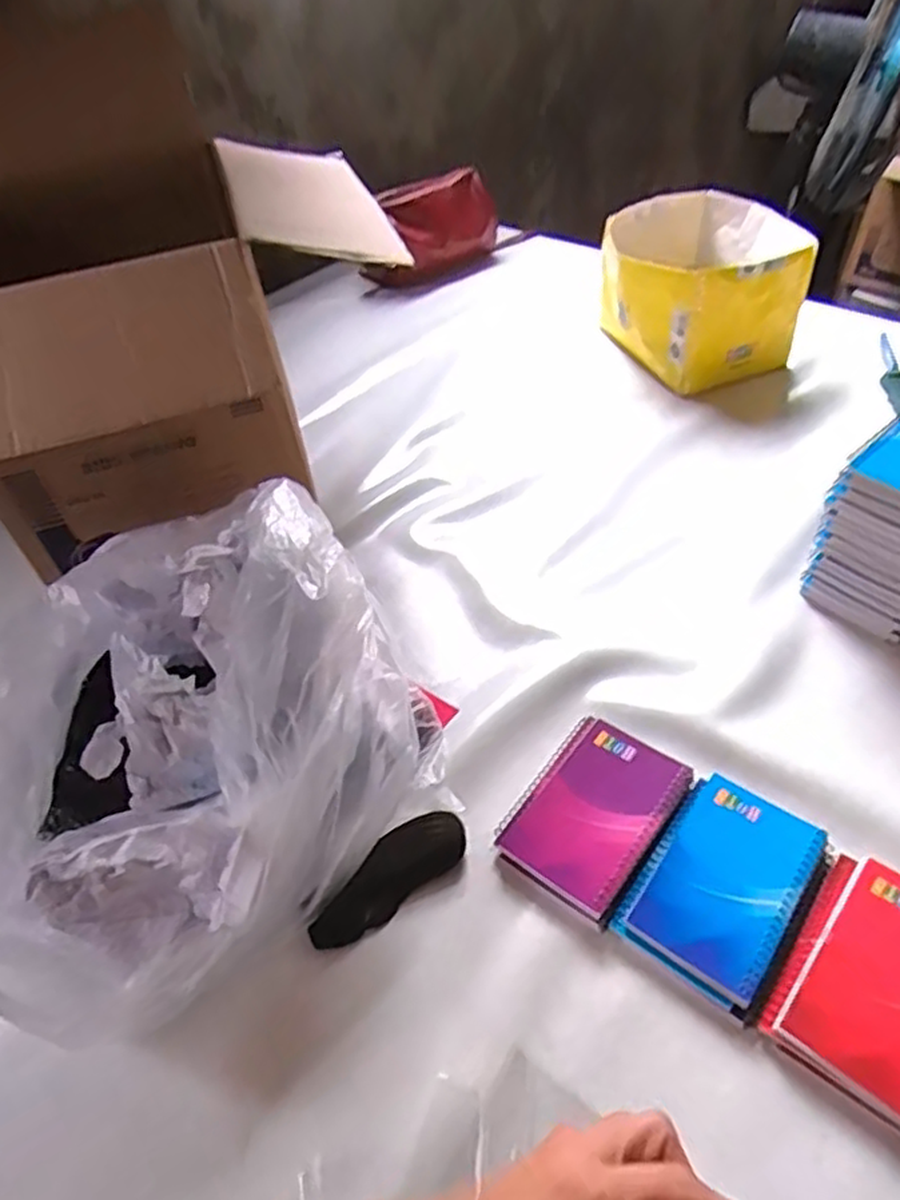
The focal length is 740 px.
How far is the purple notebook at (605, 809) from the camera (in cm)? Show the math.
Opposite edges: (640, 741), (544, 889)
Physical span ≈ 12.7 cm
Span in the image = √((640 − 544)² + (889 − 741)²) = 176 px
Depth = focal length × physical span / span in the image = 740 × 12.7 / 176 = 53.4 cm
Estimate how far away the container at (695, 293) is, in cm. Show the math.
Opposite edges: (600, 291), (808, 291)
Physical span ≈ 26.0 cm
Span in the image = 808 − 600 = 208 px
Depth = focal length × physical span / span in the image = 740 × 26.0 / 208 = 92.5 cm
